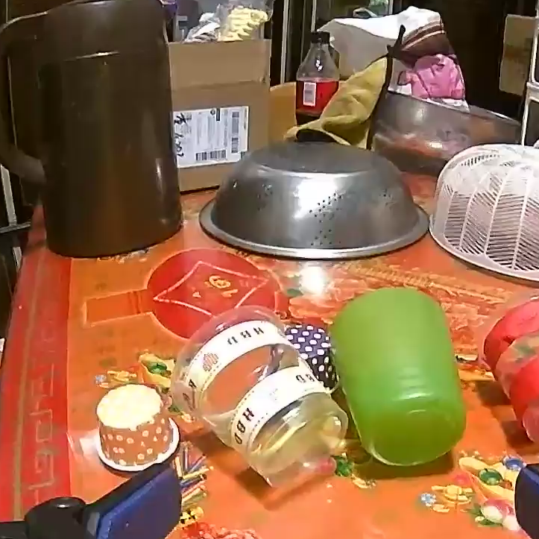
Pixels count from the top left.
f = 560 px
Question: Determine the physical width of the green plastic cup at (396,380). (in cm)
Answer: 6.0

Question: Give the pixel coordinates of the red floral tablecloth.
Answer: (405,529)

